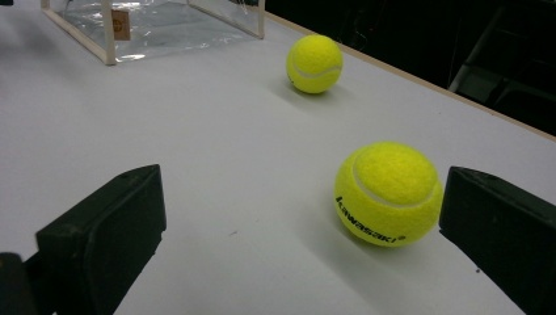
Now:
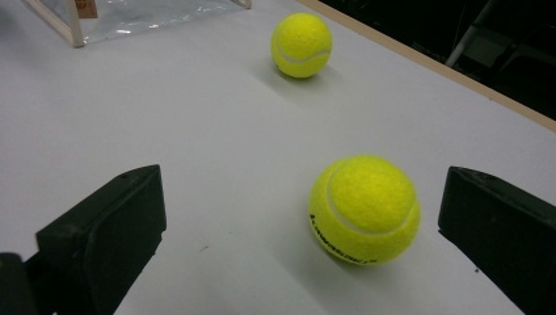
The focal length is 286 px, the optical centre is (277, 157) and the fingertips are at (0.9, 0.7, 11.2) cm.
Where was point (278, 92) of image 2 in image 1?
[294, 105]
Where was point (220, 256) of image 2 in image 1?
[249, 240]
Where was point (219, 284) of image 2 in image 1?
[249, 265]
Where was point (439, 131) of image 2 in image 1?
[447, 140]
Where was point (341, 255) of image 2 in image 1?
[369, 234]
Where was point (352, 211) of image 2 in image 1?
[380, 185]
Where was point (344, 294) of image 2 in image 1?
[372, 276]
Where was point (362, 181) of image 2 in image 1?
[387, 159]
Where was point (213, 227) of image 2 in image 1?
[240, 215]
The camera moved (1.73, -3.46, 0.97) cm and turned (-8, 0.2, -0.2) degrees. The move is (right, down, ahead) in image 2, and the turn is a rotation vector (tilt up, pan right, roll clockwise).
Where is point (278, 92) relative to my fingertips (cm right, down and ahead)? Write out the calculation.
Match in image 1: (294, 105)
Lens distortion: small
Without the rotation = (294, 105) rotated by (8, -0.2, 0.2) degrees = (294, 62)
Shift in y = 62 − 92 = -30 px
Pixels from centre = 62 − 157 = -95 px
Depth = (focal length × move down − pixels from centre × move ahead) ÷ shift = (286 × (-3.46) − (-95) × 0.97) ÷ (-30) = (-989.56 − (-92.15)) ÷ (-30) = -897.41 ÷ (-30) = 29.9 cm
Right of the camera = (x − centre x) × depth ÷ focal length = (278 − 277) × 29.9 ÷ 286 = 0.1 cm
Down from the camera = (y − centre y) × depth ÷ focal length = (92 − 157) × 29.9 ÷ 286 = -6.8 cm
From the fingertips = (right, down, depth) − fingertips = (0.1, -6.8, 29.9) − (0.9, 0.7, 11.2) = (-0.8, -7.5, 18.7) cm
Between the fingers? no
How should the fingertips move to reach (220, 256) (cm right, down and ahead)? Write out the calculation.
Match in image 1: (249, 240)
Lens distortion: small
Without the rotation = (249, 240) rotated by (8, -0.2, 0.2) degrees = (249, 198)
Shift in y = 198 − 256 = -58 px
Pixels from centre = 198 − 157 = 41 px
Depth = (focal length × move down − pixels from centre × move ahead) ÷ shift = (286 × (-3.46) − 41 × 0.97) ÷ (-58) = (-989.56 − 39.77) ÷ (-58) = -1029.33 ÷ (-58) = 17.7 cm
Right of the camera = (x − centre x) × depth ÷ focal length = (220 − 277) × 17.7 ÷ 286 = -3.5 cm
Down from the camera = (y − centre y) × depth ÷ focal length = (256 − 157) × 17.7 ÷ 286 = 6.1 cm
From the fingertips = (right, down, depth) − fingertips = (-3.5, 6.1, 17.7) − (0.9, 0.7, 11.2) = (-4.4, 5.4, 6.5) cm
Between the fingers? no
